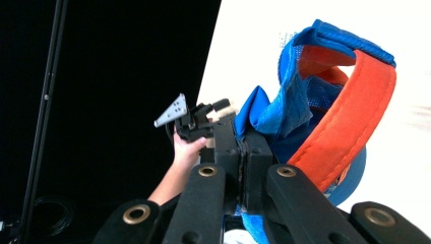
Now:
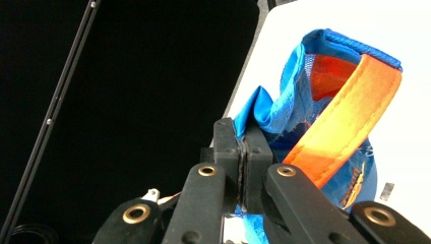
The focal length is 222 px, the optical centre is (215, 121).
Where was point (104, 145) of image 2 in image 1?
[102, 117]
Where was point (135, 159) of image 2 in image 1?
[134, 127]
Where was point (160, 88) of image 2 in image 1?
[146, 56]
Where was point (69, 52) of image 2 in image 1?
[53, 27]
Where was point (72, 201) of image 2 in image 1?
[82, 172]
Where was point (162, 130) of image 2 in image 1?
[155, 97]
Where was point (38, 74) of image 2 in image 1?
[26, 52]
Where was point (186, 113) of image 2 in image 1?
[175, 78]
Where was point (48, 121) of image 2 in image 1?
[45, 97]
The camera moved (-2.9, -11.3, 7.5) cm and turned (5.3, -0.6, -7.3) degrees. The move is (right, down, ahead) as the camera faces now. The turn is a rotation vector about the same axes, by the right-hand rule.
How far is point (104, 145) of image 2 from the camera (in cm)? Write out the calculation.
In image 1: (102, 117)
Lens distortion: small
Corrected for the turn = (102, 117) rotated by (-5.3, 0.6, 7.3) degrees = (105, 123)
Shift in y = 123 - 145 = -22 px
Pixels from centre = 123 - 121 = 2 px
Depth = (focal length · move down - pixels from centre · move ahead) / shift = (222 · (-11.3) - 2 · 7.5) / (-22) = (-2508.6 - 15) / (-22) = -2523.6 / (-22) = 114.7 cm
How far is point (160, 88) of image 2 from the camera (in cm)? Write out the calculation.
In image 1: (146, 56)
Lens distortion: small
Corrected for the turn = (146, 56) rotated by (-5.3, 0.6, 7.3) degrees = (157, 70)
Shift in y = 70 - 88 = -18 px
Pixels from centre = 70 - 121 = -51 px
Depth = (focal length · move down - pixels from centre · move ahead) / shift = (222 · (-11.3) - (-51) · 7.5) / (-18) = (-2508.6 - (-382.5)) / (-18) = -2126.1 / (-18) = 118.1 cm
